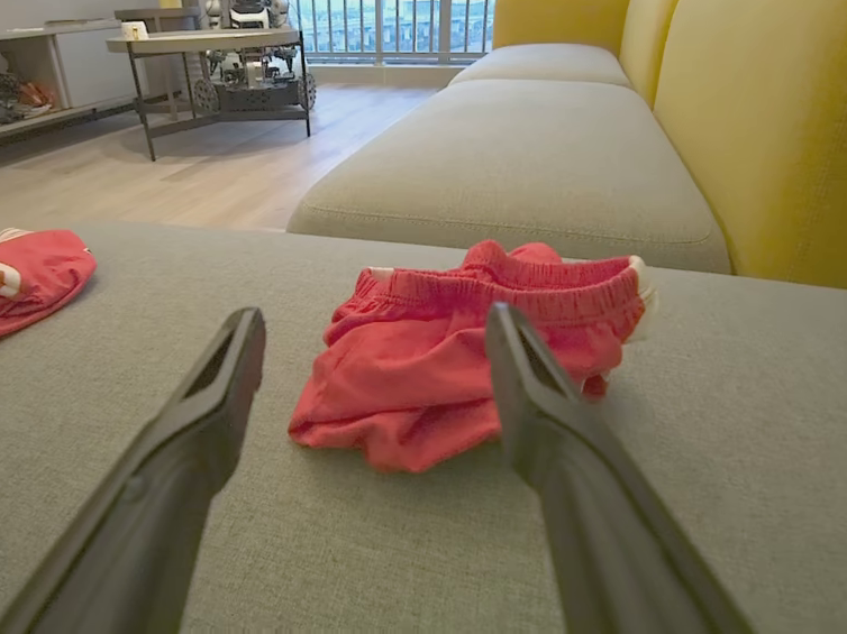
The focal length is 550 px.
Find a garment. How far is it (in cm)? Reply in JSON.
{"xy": [433, 354], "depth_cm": 24.9}
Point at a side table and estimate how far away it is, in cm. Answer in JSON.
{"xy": [202, 39], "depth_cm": 212.1}
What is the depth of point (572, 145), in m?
0.890
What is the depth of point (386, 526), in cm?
24.5
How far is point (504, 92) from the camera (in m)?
1.331
